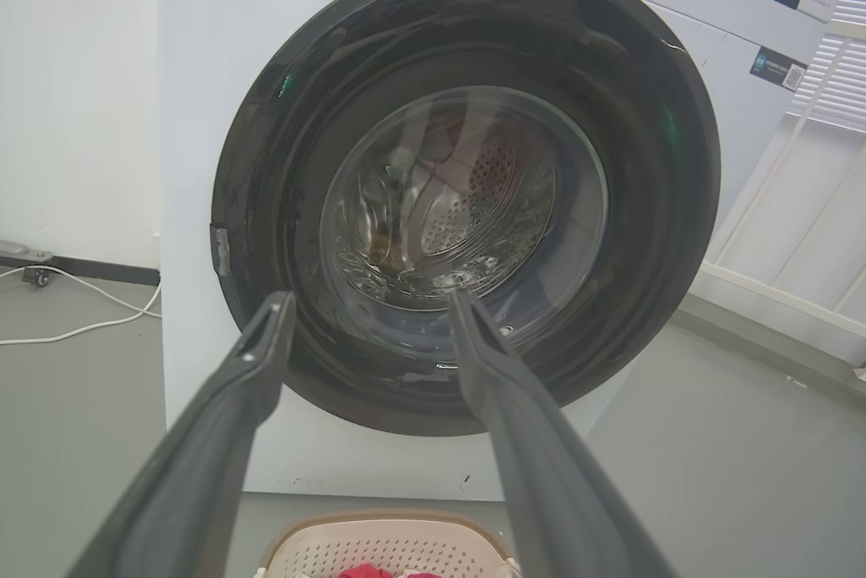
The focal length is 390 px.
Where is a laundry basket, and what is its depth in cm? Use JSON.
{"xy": [382, 541], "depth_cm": 49.5}
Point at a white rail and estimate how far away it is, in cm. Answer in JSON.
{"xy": [792, 298], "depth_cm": 132.8}
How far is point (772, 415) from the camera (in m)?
1.03
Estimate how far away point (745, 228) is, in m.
1.38
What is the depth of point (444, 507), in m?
0.66
